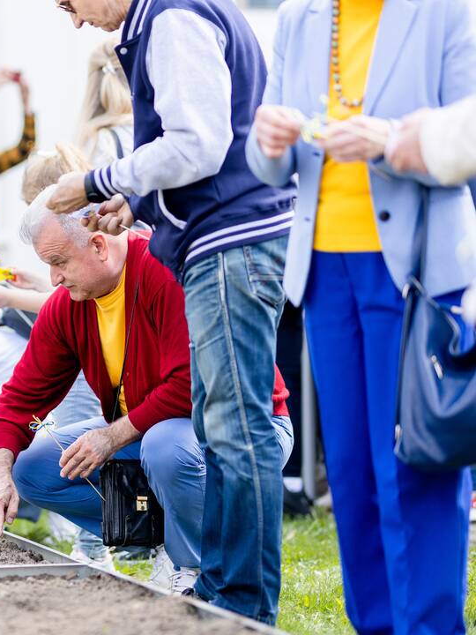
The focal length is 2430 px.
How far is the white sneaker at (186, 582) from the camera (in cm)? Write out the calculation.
Edges: (171, 576), (198, 576)
Real span parallel to the image plane ≈ 7.2 cm
Apparent span = 198 - 171 = 27 px
Distance from the camera = focal length * real span / apparent span = 2430 * 7.2 / 27 = 648.0 cm
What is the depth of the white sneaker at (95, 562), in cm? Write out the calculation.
Edges: (69, 554), (116, 570)
Real span parallel to the image plane ≈ 15.5 cm
Apparent span = sqrt((116 - 69)^2 + (570 - 554)^2) = 50 px
Distance from the camera = focal length * real span / apparent span = 2430 * 15.5 / 50 = 753.3 cm
